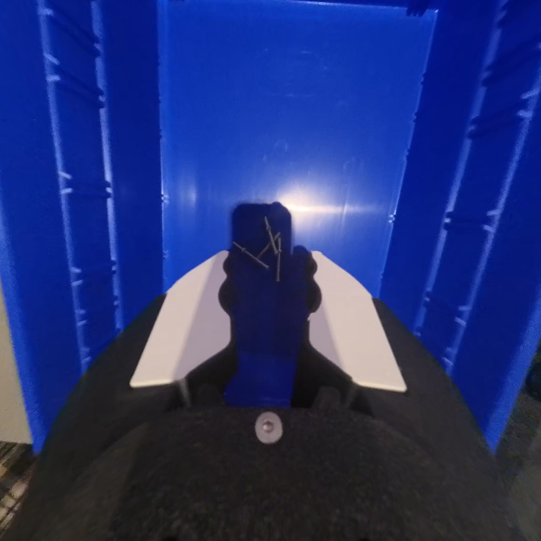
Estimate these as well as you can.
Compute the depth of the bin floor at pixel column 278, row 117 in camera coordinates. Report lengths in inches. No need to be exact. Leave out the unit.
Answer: 6
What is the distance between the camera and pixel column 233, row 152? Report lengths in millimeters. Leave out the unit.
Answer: 171
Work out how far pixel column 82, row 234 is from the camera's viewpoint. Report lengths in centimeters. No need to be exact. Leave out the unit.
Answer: 12
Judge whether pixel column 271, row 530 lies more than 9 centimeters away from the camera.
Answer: No
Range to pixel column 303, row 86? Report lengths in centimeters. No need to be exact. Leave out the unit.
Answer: 16
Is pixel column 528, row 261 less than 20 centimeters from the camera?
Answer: Yes
